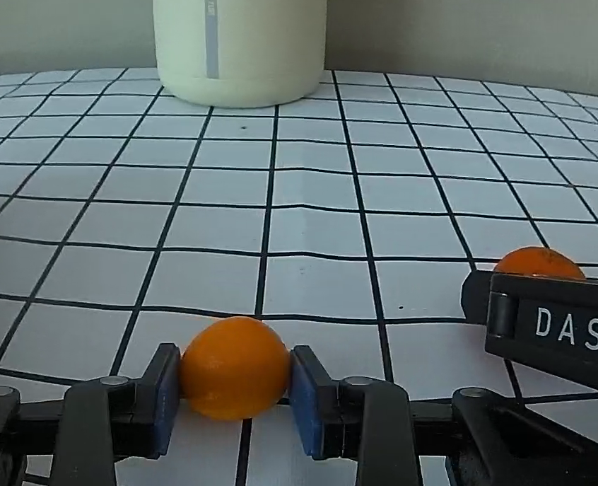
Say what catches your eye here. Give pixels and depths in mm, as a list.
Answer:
- small orange (235, 368): 133 mm
- checked table (378, 180): 290 mm
- larger orange (538, 262): 177 mm

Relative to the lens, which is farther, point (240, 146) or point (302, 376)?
point (240, 146)

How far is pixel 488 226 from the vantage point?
0.258 meters

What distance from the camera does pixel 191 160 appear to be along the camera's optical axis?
29.9 centimetres

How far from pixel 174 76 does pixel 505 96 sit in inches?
11.08

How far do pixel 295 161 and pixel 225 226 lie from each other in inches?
3.01

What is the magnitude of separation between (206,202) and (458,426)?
0.643 ft

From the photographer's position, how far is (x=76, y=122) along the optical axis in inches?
13.57

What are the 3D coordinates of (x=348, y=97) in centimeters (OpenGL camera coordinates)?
(4.0, 11.2, -39.8)

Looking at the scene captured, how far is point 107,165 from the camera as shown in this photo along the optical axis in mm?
292

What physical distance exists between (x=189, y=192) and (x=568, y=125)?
31.0 centimetres

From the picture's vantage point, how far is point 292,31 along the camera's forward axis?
13.70 inches

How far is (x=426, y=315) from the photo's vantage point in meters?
0.203

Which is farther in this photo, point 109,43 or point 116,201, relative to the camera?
point 109,43

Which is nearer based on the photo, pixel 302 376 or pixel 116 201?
pixel 302 376

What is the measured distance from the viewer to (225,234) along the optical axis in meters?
0.241

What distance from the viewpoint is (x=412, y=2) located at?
44.7 centimetres

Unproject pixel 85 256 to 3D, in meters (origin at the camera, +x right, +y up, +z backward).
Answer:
(-0.094, -0.006, -0.221)
